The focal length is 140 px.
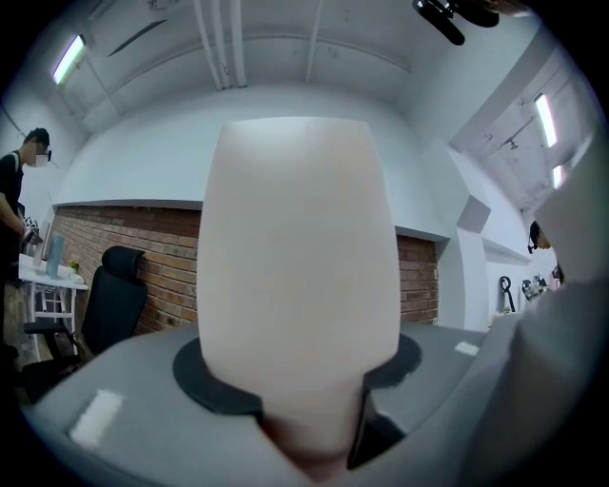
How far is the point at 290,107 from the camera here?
2.726 feet

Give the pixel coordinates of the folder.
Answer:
(299,275)

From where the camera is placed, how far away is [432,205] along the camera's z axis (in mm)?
724

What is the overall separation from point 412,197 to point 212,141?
1.226 m

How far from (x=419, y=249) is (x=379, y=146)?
73.2 centimetres

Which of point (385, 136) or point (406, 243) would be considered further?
point (385, 136)

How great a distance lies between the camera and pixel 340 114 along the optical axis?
2.888 feet

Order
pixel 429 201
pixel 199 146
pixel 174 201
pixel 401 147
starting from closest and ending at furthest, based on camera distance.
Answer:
pixel 174 201 < pixel 199 146 < pixel 429 201 < pixel 401 147

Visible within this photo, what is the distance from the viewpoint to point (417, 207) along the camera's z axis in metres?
0.690

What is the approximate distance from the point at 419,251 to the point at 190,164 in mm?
1426

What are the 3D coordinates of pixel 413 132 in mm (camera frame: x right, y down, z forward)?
(1114, -1103, 1026)

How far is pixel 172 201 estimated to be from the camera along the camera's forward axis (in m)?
0.541

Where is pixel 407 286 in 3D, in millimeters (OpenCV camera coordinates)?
(585, 256, 681)

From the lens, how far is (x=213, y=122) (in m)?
0.718

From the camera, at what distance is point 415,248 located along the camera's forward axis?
75.7cm

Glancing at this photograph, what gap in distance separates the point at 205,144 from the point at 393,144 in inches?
50.83

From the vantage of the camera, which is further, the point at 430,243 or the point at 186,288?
the point at 430,243

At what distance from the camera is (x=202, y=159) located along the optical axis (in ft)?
2.022
